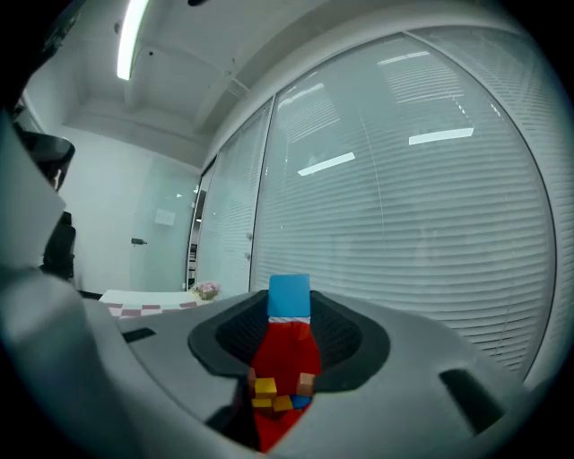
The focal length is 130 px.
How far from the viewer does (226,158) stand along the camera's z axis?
1.33m

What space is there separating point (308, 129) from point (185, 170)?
252.5 cm

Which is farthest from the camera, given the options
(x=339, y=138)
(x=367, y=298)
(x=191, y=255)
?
(x=191, y=255)

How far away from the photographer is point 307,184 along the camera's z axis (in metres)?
0.51

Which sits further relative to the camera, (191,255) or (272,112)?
(191,255)

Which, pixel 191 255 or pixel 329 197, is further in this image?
pixel 191 255

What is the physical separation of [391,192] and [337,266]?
0.844ft

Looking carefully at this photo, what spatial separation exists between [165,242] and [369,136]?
2677mm

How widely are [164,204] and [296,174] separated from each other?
2.35 meters

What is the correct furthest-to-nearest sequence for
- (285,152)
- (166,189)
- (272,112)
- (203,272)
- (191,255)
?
1. (191,255)
2. (166,189)
3. (203,272)
4. (272,112)
5. (285,152)

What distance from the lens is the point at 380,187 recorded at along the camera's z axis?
32.7cm

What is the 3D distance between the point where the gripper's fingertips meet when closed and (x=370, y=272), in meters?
0.31

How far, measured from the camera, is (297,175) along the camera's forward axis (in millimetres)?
549

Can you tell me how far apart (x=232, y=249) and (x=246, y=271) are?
210 mm

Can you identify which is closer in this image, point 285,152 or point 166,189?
point 285,152

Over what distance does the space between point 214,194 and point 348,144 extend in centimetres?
131.9

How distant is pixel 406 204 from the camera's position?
0.28 meters

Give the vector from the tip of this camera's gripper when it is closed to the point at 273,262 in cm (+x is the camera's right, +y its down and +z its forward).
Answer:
(-5.3, 9.8, 43.9)

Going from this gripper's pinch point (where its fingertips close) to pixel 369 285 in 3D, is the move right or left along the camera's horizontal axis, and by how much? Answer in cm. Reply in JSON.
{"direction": "right", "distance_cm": 22.1}

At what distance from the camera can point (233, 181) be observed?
3.318 ft

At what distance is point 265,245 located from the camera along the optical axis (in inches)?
23.63

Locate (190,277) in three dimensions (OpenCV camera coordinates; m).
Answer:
(-1.726, 0.918, 2.014)

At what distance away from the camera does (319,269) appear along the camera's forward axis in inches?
15.99

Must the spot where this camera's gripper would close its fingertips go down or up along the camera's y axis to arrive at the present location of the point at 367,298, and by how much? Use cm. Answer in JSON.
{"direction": "down", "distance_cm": 13.8}

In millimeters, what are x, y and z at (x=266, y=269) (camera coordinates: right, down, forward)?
(-90, 188, 563)

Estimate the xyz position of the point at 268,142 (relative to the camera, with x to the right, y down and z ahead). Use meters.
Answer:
(-0.121, -0.533, 0.772)

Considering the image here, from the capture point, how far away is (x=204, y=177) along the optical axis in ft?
7.35
